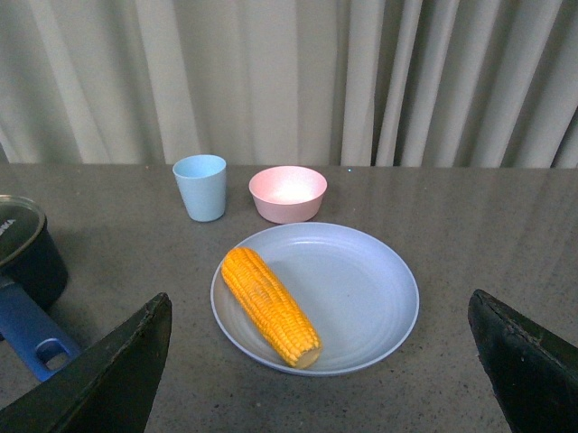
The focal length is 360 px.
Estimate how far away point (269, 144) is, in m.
0.687
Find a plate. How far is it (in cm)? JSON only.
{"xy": [352, 284], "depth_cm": 43.0}
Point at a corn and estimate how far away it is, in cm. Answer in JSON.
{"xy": [269, 306], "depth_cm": 34.5}
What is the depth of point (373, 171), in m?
0.695
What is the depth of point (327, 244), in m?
0.483
